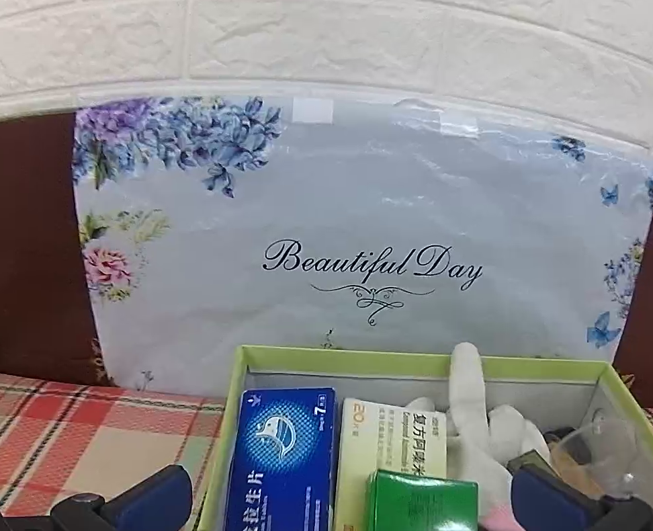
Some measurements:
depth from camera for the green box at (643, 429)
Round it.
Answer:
approximately 27 centimeters
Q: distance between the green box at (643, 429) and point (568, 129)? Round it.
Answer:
approximately 24 centimeters
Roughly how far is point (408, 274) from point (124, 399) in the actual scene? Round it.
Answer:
approximately 27 centimeters
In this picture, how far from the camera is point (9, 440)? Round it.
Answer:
approximately 34 centimeters
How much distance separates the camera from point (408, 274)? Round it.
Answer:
approximately 39 centimeters
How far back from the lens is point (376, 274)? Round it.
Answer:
approximately 39 centimeters
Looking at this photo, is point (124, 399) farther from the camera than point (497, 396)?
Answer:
yes
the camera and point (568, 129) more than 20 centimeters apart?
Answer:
yes
